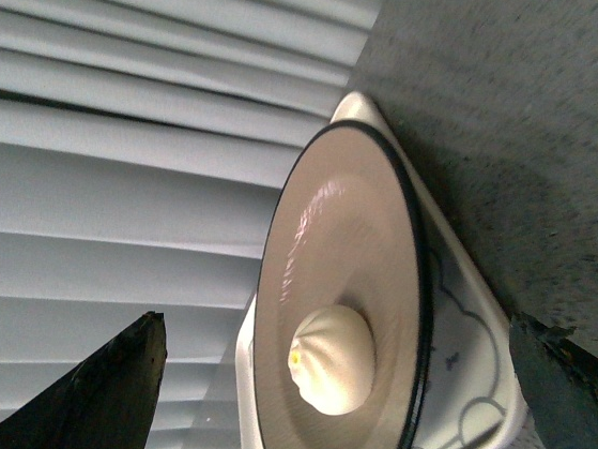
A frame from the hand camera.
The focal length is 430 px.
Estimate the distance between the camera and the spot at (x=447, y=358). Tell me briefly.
206 millimeters or so.
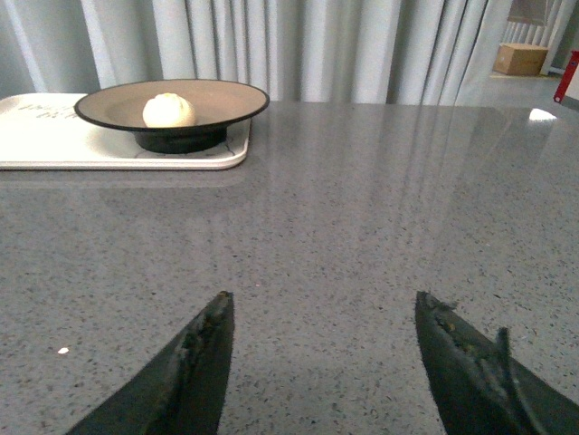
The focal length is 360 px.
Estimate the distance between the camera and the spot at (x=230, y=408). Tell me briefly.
169 millimeters or so.
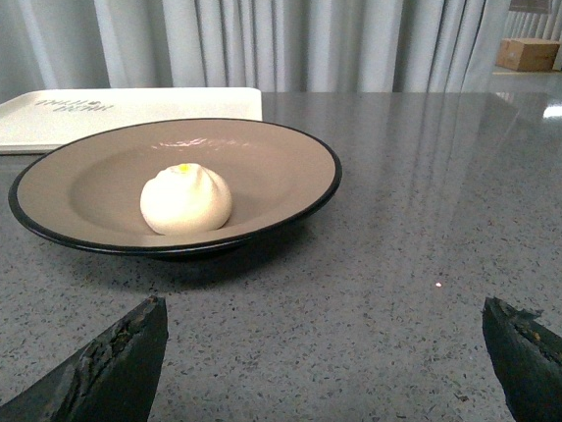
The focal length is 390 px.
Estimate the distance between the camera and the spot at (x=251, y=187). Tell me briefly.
320 millimeters or so.
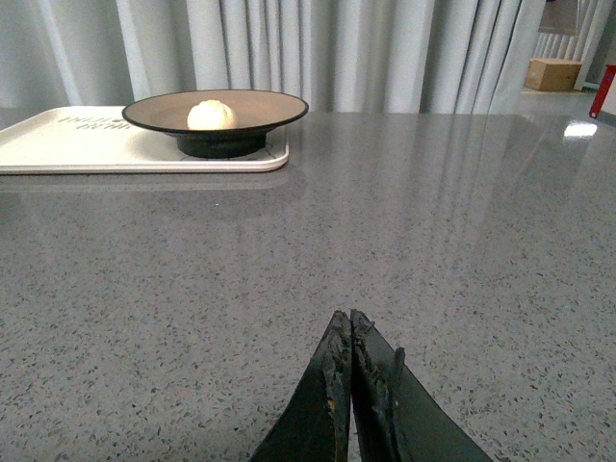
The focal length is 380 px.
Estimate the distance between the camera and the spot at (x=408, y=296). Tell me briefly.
246 millimeters or so.
